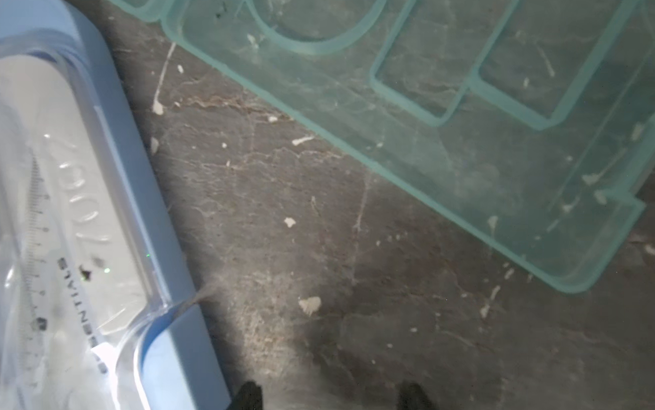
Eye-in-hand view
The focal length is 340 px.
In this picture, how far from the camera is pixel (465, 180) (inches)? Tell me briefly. The camera is separated from pixel (465, 180) by 4.2 in.
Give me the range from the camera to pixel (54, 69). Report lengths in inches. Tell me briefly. Looking through the camera, pixel (54, 69) is about 4.0 in away.
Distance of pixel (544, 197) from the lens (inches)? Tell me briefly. From the viewpoint of this photo, pixel (544, 197) is 4.1 in away.
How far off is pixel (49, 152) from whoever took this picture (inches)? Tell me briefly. The camera sees pixel (49, 152) at a depth of 4.0 in.
